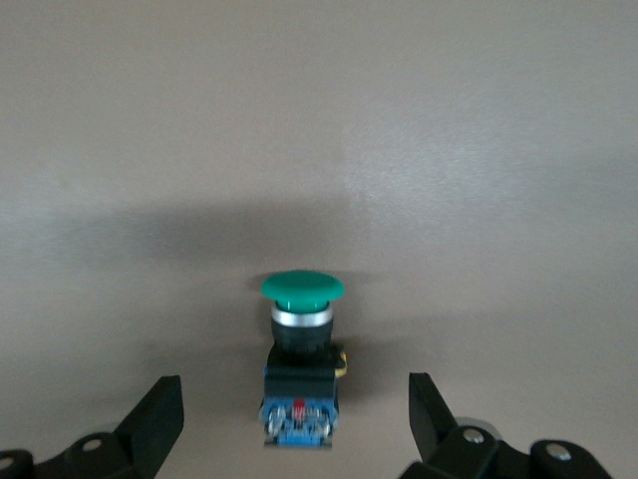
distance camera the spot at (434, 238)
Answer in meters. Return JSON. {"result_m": 0.203}
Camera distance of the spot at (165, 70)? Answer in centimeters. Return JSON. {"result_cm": 19.6}
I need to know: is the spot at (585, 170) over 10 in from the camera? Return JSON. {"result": false}
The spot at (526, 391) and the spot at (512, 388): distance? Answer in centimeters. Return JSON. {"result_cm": 0.8}
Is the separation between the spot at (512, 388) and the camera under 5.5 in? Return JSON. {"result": false}
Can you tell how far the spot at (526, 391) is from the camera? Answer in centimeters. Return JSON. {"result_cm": 20.9}
